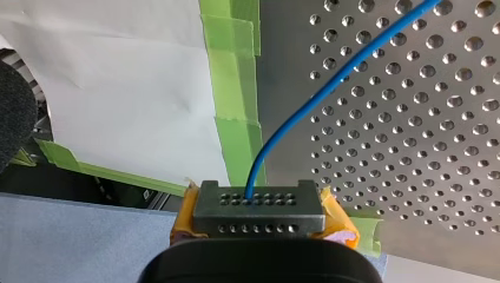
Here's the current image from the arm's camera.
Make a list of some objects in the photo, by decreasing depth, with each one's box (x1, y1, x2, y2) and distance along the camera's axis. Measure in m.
1. green masking tape: [37, 140, 185, 196], 0.501 m
2. dark gray foam piece: [0, 61, 37, 172], 0.411 m
3. green masking tape: [350, 217, 382, 257], 0.352 m
4. white paper sheet: [0, 0, 229, 185], 0.348 m
5. green masking tape: [216, 118, 265, 186], 0.335 m
6. perforated metal plate: [258, 0, 500, 243], 0.263 m
7. green masking tape: [202, 14, 254, 55], 0.258 m

